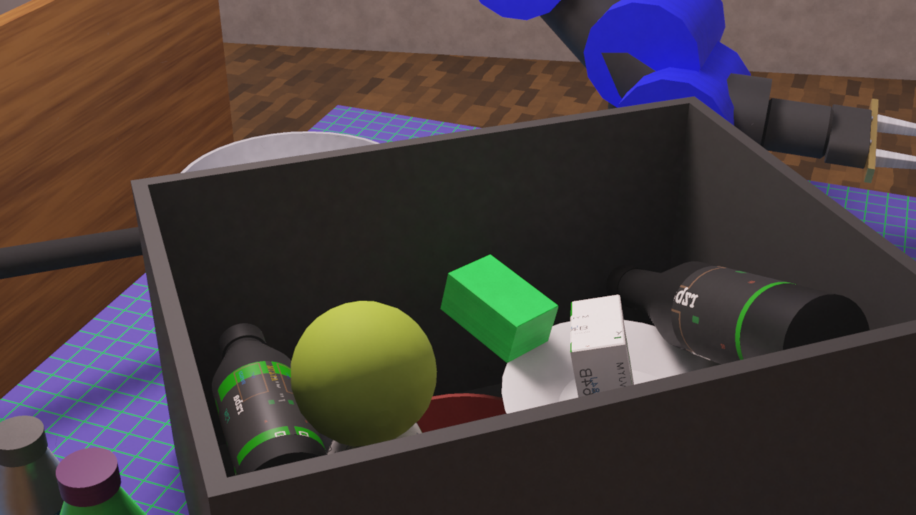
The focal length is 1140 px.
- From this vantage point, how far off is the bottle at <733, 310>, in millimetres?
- 671mm
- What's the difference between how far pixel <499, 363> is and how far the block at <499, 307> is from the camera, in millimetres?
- 153mm
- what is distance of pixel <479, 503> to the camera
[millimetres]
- 525mm
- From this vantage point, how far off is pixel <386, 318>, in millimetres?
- 610mm
